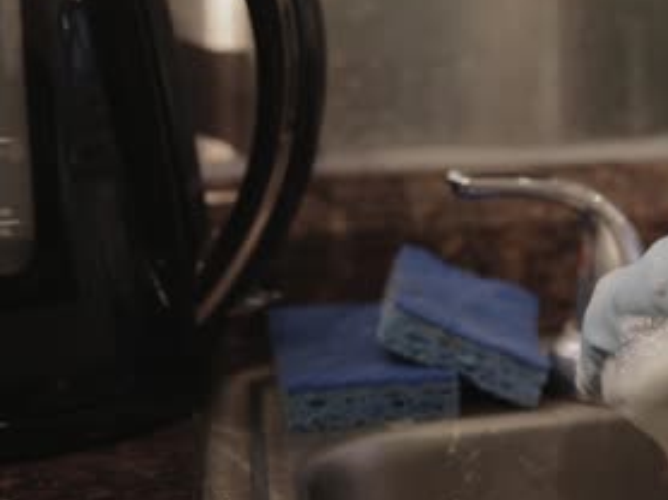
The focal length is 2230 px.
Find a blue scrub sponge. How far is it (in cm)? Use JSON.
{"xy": [349, 371], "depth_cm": 118.2}
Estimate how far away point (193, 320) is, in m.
1.17
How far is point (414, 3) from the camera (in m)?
1.34
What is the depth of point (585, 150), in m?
1.37
